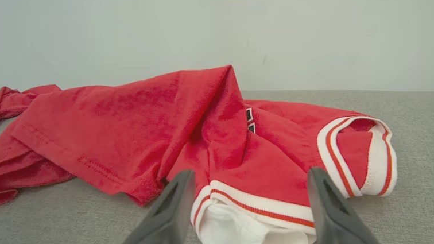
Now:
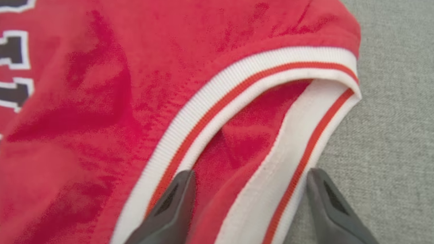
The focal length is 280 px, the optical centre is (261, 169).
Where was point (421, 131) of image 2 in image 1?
[420, 182]
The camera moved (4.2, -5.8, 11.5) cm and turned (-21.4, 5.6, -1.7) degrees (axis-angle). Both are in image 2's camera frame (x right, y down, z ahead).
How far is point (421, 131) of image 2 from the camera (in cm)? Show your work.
In image 1: (420, 182)
Lens distortion: small
Without the rotation = (420, 182) rotated by (21.4, -5.6, 1.7) degrees = (393, 80)
Disparity in y = 80 - 131 = -51 px
Pixels from centre = 80 - 169 = -89 px
Depth = (focal length * move down - pixels from centre * move ahead) / disparity = (280 * (-5.8) - (-89) * 11.5) / (-51) = (-1624 - (-1023.5)) / (-51) = -600.5 / (-51) = 11.8 cm
